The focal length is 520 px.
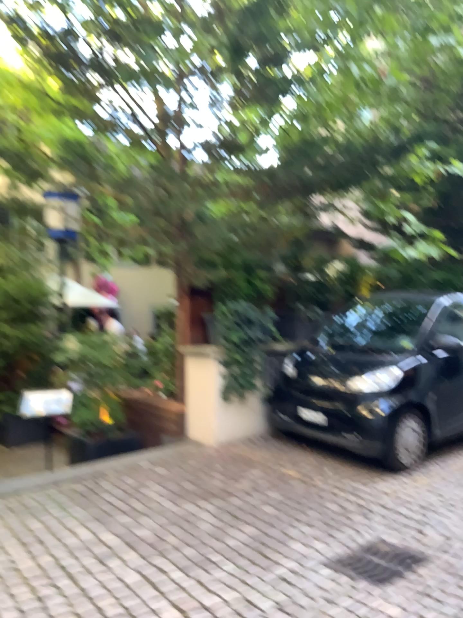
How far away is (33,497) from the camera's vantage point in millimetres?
3762

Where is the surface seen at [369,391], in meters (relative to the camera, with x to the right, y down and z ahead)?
(1.16, 0.75, 4.36)

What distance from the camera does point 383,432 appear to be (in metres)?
4.22

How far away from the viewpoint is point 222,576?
2715 millimetres

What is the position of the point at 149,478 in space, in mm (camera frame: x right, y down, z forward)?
(-626, 1358, 4020)

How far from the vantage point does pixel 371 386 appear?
4.37 m

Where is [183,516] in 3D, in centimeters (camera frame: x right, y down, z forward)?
(-32, 143, 347)

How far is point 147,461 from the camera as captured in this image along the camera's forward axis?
4254 mm

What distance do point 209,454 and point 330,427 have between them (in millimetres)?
1065

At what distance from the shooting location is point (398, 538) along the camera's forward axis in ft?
10.5

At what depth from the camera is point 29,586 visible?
2527 millimetres

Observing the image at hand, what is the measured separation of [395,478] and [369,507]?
1.90 feet

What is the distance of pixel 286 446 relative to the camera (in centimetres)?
475

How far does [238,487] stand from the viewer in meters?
3.93

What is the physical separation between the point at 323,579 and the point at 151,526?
116 centimetres
